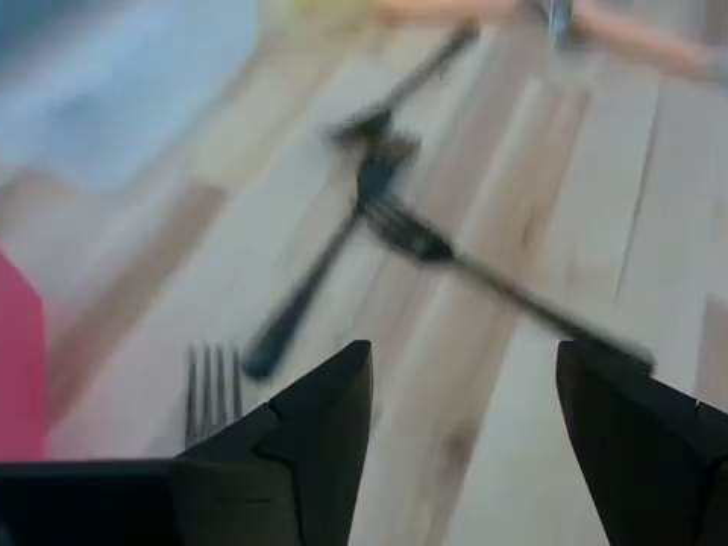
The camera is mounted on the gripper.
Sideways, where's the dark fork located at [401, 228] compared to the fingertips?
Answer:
0.9 inches to the left
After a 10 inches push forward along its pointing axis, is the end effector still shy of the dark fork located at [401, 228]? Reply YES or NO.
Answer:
NO
